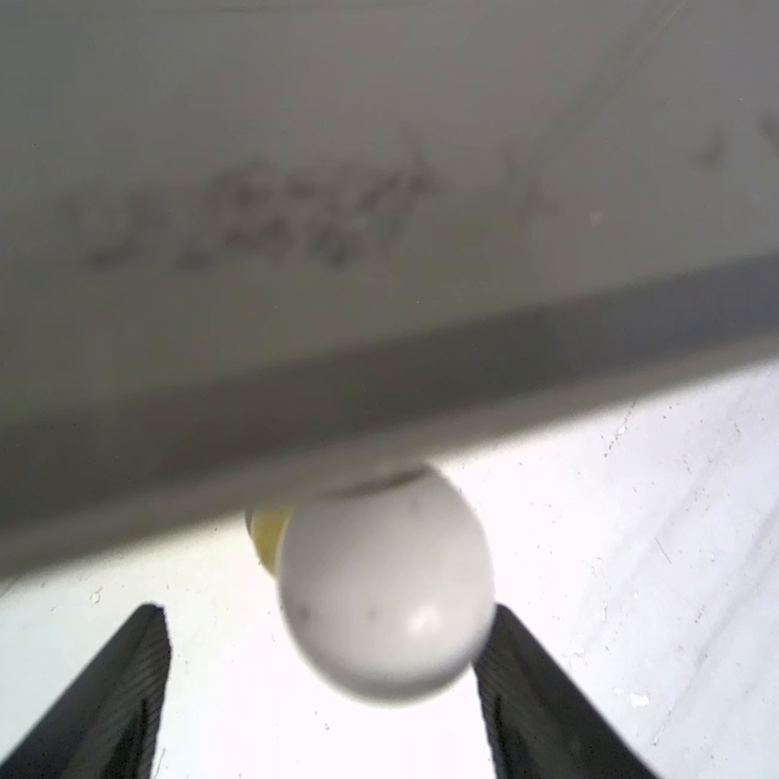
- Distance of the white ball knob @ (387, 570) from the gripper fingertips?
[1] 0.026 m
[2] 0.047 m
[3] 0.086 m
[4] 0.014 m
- 2
